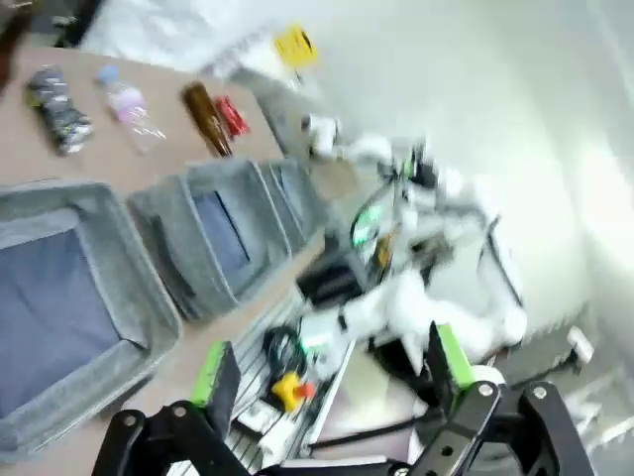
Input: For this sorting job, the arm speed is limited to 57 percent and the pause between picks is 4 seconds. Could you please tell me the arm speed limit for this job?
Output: 57 percent.
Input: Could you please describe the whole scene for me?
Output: A tilted, slightly blurry view shows a tabletop with grey fabric bins and a few items lying behind them, including a clear plastic bottle and a brown bottle. White robotic arm equipment stands to the right, near a pale wall. Black gripper fingers with green pads reach in from the bottom edge.
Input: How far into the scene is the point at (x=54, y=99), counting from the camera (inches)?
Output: 14.3 inches.
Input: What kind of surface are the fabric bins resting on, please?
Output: A light brown tabletop.
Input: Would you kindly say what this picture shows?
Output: It shows a robot workspace with grey fabric bins, bottles and other small items on a table, seen from above a black and green gripper.
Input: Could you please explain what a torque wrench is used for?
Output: It is used to tighten bolts or nuts to a specific torque.
